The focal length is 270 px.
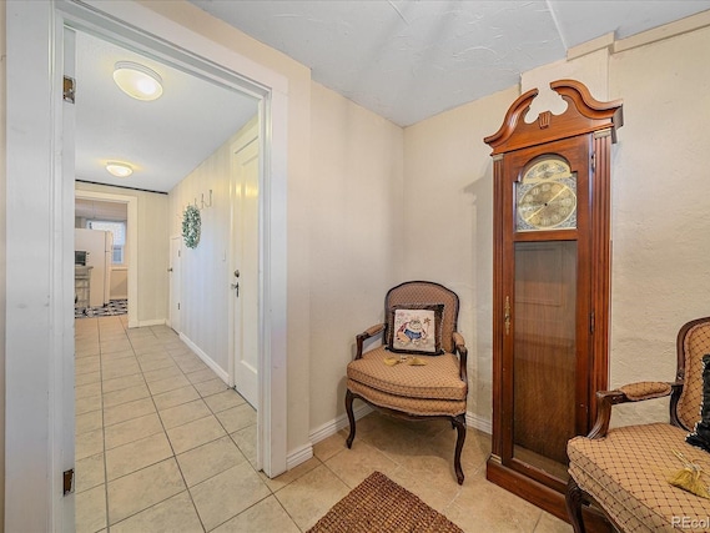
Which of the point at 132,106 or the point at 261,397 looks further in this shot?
the point at 132,106

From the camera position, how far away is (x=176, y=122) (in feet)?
7.94

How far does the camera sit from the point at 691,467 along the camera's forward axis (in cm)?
90

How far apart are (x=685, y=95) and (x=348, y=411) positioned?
246cm

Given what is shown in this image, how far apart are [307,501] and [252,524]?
27 centimetres

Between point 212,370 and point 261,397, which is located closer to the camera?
point 261,397

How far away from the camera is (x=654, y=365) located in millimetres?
1371

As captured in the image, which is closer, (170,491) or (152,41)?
(152,41)

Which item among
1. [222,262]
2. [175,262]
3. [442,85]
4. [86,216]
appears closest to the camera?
[442,85]

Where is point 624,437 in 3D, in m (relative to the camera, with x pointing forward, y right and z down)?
(1.09, 1.08, 0.69)

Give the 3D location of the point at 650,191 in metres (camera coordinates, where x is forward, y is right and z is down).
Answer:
(1.38, 1.51, -0.38)

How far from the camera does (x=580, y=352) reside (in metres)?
1.26

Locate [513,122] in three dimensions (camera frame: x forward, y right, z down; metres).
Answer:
(1.42, 0.83, -0.76)

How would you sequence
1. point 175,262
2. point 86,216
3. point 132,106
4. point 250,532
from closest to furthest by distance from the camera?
1. point 250,532
2. point 132,106
3. point 175,262
4. point 86,216

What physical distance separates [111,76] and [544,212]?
2864 mm

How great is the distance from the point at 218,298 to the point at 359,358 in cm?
187

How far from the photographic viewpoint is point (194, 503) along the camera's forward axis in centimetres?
135

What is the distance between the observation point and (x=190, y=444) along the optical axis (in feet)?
5.88

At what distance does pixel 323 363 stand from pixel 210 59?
1840 millimetres

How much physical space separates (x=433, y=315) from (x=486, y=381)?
23.9 inches

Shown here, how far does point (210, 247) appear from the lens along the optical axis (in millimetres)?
3139

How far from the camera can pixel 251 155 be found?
7.63 ft

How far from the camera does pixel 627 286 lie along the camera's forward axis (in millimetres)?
1447
